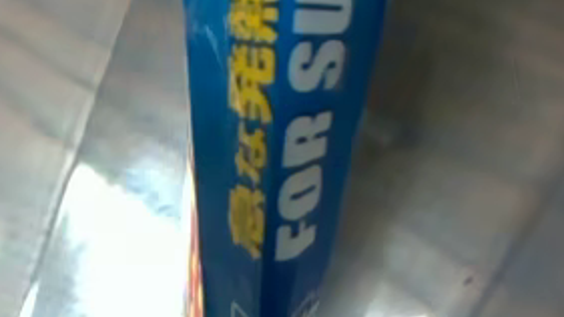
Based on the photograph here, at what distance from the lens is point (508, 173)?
16.8cm

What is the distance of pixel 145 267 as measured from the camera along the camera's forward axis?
0.18 m

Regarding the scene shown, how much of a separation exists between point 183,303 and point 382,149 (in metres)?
0.07

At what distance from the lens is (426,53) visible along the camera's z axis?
0.16 meters

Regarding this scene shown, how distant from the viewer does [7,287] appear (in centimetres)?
19.1

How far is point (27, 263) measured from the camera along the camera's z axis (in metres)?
0.19

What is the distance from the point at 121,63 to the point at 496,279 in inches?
4.52

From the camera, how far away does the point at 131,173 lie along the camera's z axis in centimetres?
17.7

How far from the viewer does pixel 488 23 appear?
15.7 cm

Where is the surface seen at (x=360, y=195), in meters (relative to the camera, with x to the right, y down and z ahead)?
(0.020, 0.010, 0.173)

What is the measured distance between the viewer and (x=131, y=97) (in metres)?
0.17

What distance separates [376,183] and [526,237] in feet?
0.14

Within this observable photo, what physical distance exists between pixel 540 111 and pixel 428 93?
0.090 ft

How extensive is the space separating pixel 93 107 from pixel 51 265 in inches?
1.99

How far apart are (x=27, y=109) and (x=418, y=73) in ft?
0.34

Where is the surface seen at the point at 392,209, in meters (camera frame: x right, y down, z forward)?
(0.029, 0.013, 0.174)

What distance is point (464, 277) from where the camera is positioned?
0.583 feet

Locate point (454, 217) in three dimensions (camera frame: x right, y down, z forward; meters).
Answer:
(0.045, 0.015, 0.173)
